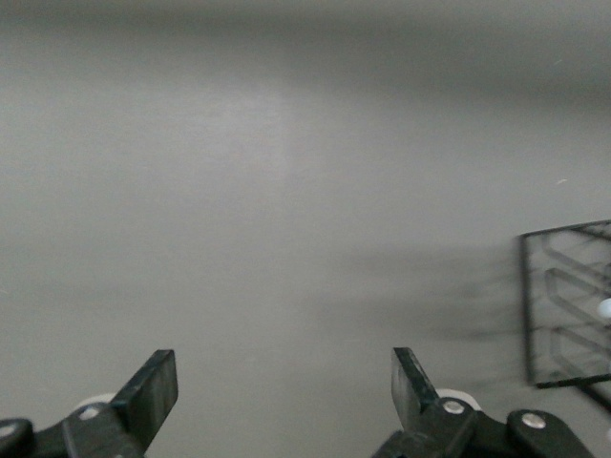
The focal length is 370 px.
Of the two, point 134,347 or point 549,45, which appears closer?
point 549,45

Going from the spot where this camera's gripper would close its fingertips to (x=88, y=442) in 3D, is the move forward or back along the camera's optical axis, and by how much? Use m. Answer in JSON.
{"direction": "back", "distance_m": 0.075}

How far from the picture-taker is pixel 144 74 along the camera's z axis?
50.1 centimetres

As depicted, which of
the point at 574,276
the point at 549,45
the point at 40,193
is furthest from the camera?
the point at 40,193

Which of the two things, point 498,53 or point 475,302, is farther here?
point 475,302

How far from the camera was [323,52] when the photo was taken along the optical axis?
1.578 ft

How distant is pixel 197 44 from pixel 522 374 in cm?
65.0

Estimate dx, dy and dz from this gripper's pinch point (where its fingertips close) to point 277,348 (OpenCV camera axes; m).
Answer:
(-0.036, 0.110, 0.388)

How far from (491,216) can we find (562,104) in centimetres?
16.5

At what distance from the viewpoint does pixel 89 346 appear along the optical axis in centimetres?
57.3

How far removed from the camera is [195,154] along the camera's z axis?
0.514 metres

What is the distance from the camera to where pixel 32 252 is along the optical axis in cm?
55.5

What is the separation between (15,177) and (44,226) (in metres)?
0.080

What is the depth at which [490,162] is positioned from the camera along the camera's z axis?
1.604 ft

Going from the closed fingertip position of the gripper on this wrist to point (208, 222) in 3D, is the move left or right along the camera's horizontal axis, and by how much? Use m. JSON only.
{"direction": "left", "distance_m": 0.132}

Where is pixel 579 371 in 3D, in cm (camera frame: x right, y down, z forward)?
(39.0, 19.9, 52.6)

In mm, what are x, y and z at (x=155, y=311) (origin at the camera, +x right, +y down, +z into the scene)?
(-231, 118, 556)

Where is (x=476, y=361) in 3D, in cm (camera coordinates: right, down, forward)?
(24.5, 18.6, 53.4)

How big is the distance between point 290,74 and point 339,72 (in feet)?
0.211

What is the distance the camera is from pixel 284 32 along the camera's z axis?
481 mm

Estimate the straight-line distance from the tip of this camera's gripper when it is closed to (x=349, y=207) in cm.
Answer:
36.6

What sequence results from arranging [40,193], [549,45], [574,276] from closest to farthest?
[549,45], [574,276], [40,193]

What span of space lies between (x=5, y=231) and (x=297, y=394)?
1.657 feet

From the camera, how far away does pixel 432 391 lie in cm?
11.7

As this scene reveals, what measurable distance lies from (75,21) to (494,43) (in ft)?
1.814

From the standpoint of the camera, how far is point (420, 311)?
52.8 cm

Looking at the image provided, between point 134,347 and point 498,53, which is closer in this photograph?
point 498,53
